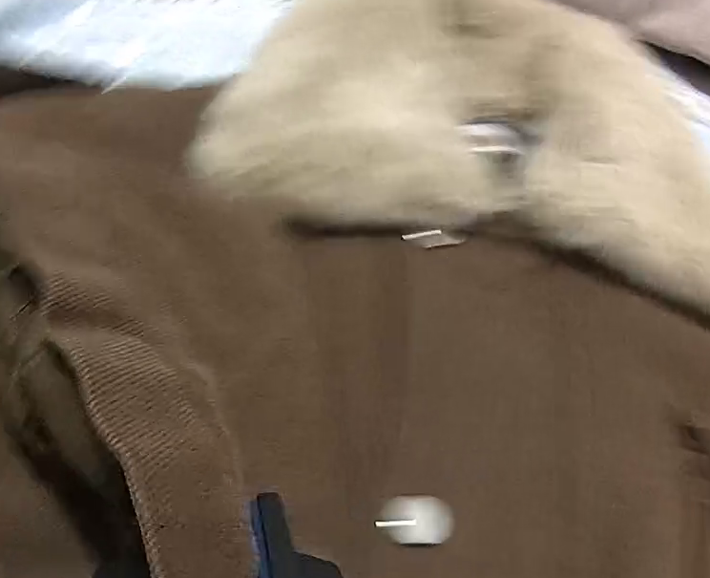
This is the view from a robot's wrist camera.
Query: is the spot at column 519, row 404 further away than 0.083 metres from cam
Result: yep
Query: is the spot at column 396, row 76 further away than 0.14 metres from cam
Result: yep
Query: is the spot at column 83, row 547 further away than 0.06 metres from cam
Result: yep
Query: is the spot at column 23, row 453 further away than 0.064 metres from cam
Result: yep
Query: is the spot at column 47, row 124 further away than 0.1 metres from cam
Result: yep
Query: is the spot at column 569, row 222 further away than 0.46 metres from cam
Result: nope
